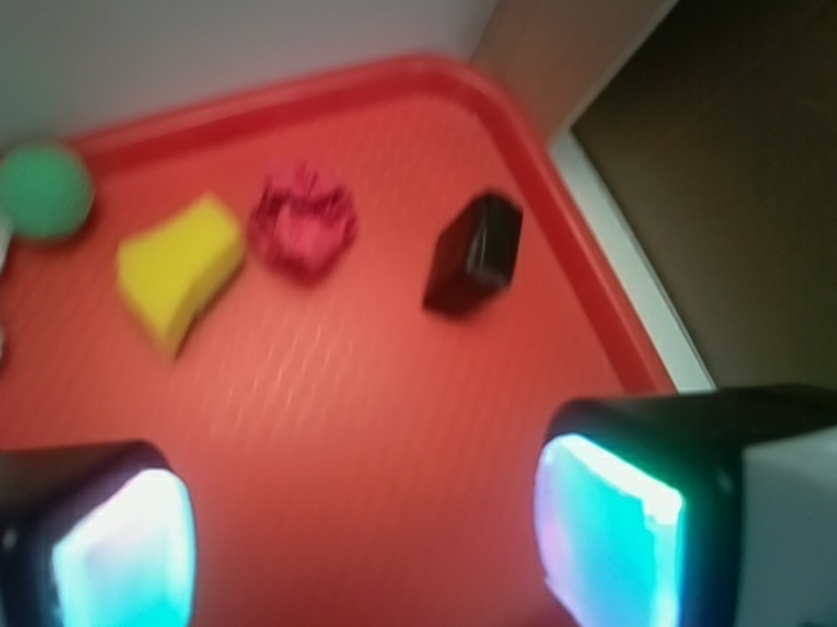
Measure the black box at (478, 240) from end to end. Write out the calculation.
True span ≈ 5.7 cm
Edges: (462, 312), (490, 192)
Span in the image = √((490 − 462)² + (312 − 192)²) = 123 px
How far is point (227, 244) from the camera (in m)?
0.204
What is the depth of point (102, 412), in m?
0.202
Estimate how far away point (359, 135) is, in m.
0.264
